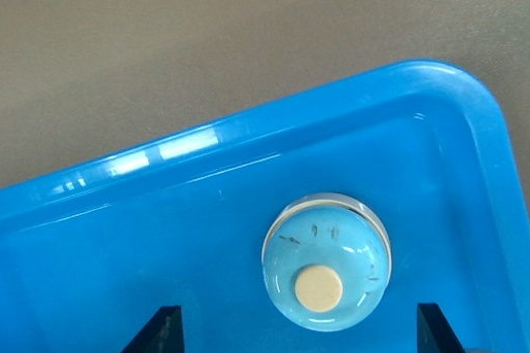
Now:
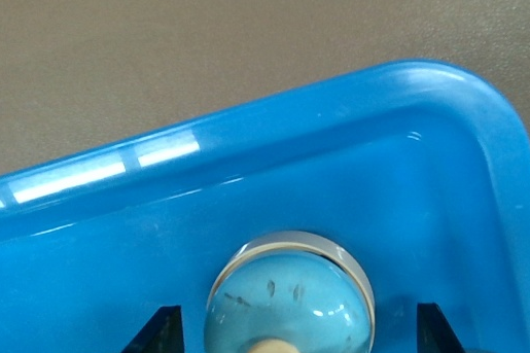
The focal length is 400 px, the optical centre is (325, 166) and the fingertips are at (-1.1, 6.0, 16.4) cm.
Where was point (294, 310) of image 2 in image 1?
[332, 245]
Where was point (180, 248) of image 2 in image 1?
[235, 210]
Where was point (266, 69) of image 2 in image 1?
[303, 67]
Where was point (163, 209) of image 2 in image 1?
[218, 180]
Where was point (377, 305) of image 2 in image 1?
[392, 248]
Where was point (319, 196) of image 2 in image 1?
[345, 165]
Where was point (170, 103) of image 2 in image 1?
[228, 96]
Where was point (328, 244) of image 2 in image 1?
[354, 201]
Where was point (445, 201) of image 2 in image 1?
[444, 169]
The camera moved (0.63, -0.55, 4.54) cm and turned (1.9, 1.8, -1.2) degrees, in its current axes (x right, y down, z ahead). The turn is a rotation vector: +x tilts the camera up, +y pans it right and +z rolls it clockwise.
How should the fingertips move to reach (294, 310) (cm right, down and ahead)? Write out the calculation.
Match in image 1: (332, 245)
Lens distortion: small
Corrected for the turn = (332, 245) rotated by (-1.9, -1.8, 1.2) degrees = (318, 259)
Parallax in y = 259 - 310 = -51 px
Pixels from centre = 259 - 166 = 93 px
Depth = (focal length * move down - pixels from centre * move ahead) / parallax = (400 * (-0.55) - 93 * 4.54) / (-51) = (-220 - 422.22) / (-51) = -642.22 / (-51) = 12.6 cm
Right of the camera = (x - centre x) * depth / focal length = (294 - 325) * 12.6 / 400 = -1.0 cm
Down from the camera = (y - centre y) * depth / focal length = (310 - 166) * 12.6 / 400 = 4.5 cm
From the fingertips = (right, down, depth) - fingertips = (-1.0, 4.5, 12.6) - (-1.1, 6.0, 16.4) = (0.1, -1.5, -3.8) cm
Is that point where the fingertips would close? no
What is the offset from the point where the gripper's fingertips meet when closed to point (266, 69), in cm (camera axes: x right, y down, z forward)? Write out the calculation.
Match in image 1: (303, 67)
Lens distortion: small
Corrected for the turn = (303, 67) rotated by (-1.9, -1.8, 1.2) degrees = (293, 80)
Parallax in x = 293 - 266 = 27 px
Pixels from centre = 293 - 325 = -32 px
Depth = (focal length * move right - pixels from centre * move ahead) / parallax = (400 * 0.63 - (-32) * 4.54) / 27 = (252 - (-145.28)) / 27 = 397.28 / 27 = 14.7 cm
Right of the camera = (x - centre x) * depth / focal length = (266 - 325) * 14.7 / 400 = -2.2 cm
Down from the camera = (y - centre y) * depth / focal length = (69 - 166) * 14.7 / 400 = -3.6 cm
From the fingertips = (right, down, depth) - fingertips = (-2.2, -3.6, 14.7) - (-1.1, 6.0, 16.4) = (-1.1, -9.6, -1.7) cm
Is that point where the fingertips would close? no
